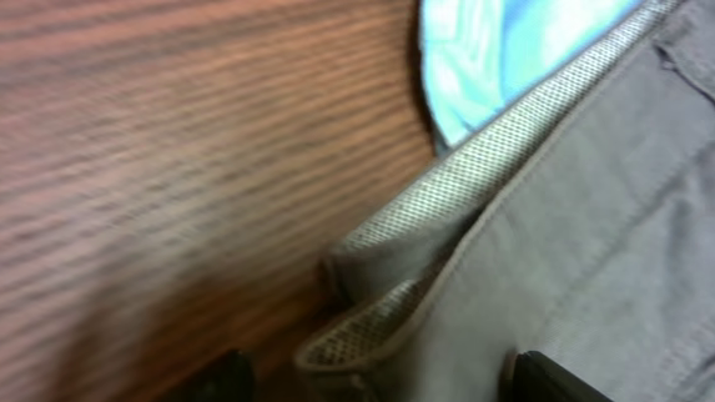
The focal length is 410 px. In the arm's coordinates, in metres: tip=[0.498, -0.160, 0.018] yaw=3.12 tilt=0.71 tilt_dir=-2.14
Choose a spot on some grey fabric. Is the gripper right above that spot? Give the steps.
Grey fabric: at (614, 269)
Going straight down, the gripper lands at: (381, 371)
Gap right in the image ≈ 0.072 m
Gap up in the image ≈ 0.026 m
Image right, in the arm's axes = (cos(yaw), sin(yaw)) = (cos(3.12), sin(3.12)) = (-1.000, 0.022)
Image up, in the arm's axes = (-sin(yaw), cos(yaw)) = (-0.022, -1.000)
Move = gap right * image right + gap up * image up = 0.072 * (-1.000, 0.022) + 0.026 * (-0.022, -1.000) = (-0.073, -0.024) m
Goal = tip + move = (0.498, -0.160) + (-0.073, -0.024) = (0.425, -0.184) m
Length of the move = sqrt((-0.073)^2 + (-0.024)^2) = 0.077 m
Lined up (within 0.02 m)? 0.077 >= 0.02, so no
